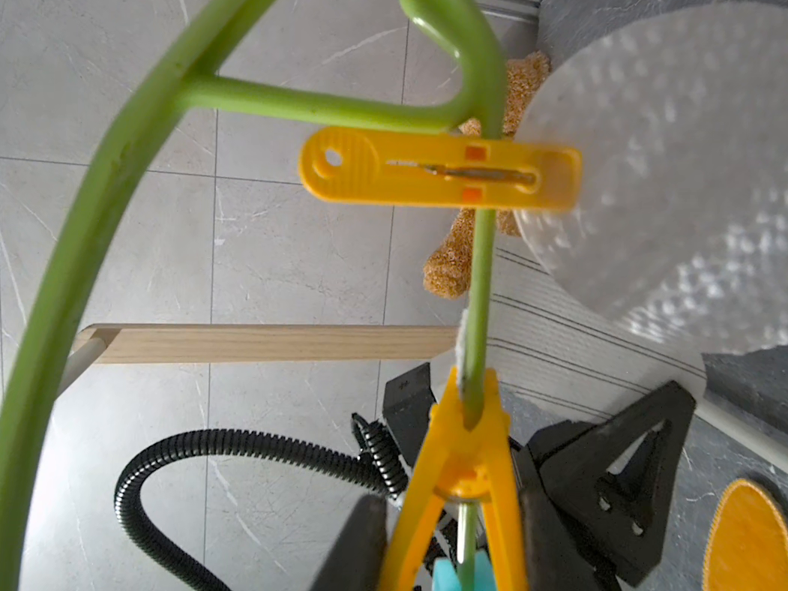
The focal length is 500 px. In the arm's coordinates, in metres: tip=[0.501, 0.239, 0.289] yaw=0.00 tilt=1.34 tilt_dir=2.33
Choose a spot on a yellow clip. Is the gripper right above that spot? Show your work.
Yellow clip: pixel (456, 465)
Where the gripper would land: (462, 518)
Offset right in the picture ≈ -0.011 m
Offset up in the picture ≈ 0.007 m
Picture right, in the arm's axes = (cos(yaw), sin(yaw)) = (cos(0.00), sin(0.00)) = (1.000, 0.000)
Picture up, in the arm's axes = (-sin(yaw), cos(yaw)) = (0.000, 1.000)
Move = offset right × picture right + offset up × picture up = -0.011 × (1.000, 0.000) + 0.007 × (0.000, 1.000) = (-0.011, 0.007) m
Goal = tip + move = (0.501, 0.239) + (-0.011, 0.007) = (0.490, 0.246) m
Length of the move = √((-0.011)² + 0.007²) = 0.013 m
Lined up (within 0.02 m)? 0.013 < 0.02, so yes
